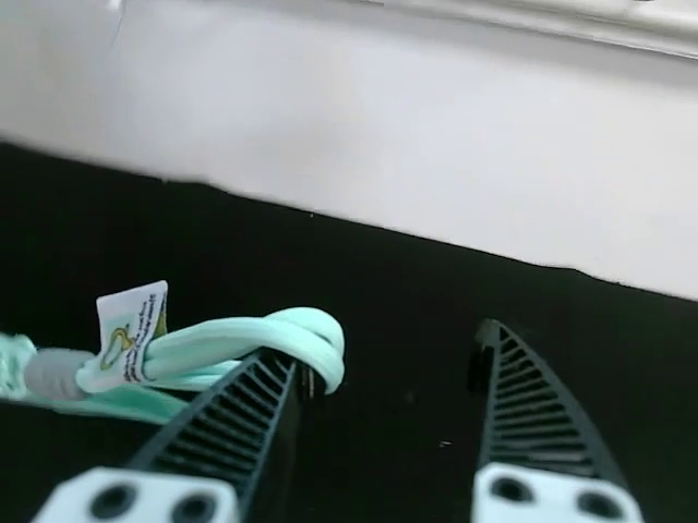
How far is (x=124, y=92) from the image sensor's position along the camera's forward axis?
0.490 metres

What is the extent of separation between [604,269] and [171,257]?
451mm

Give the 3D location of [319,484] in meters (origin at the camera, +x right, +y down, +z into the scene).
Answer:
(-0.019, 0.172, 0.370)

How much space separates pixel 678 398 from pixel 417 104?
336 millimetres

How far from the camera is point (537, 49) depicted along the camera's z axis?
0.407 m

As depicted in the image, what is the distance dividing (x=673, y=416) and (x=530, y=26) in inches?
13.65

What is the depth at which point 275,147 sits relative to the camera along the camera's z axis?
49.1cm

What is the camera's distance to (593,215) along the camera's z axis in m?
0.529

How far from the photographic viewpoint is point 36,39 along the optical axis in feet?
1.539

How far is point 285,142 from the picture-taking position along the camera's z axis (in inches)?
18.97

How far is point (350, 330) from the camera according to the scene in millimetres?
455

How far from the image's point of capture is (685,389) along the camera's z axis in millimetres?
427

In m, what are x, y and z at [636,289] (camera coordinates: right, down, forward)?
(0.289, 0.035, 0.492)

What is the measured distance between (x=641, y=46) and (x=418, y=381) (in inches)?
14.06

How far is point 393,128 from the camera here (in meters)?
0.440

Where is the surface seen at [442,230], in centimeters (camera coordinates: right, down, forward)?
(10.6, -2.5, 53.3)

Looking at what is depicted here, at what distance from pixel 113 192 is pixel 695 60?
598mm

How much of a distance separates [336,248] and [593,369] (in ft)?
0.866
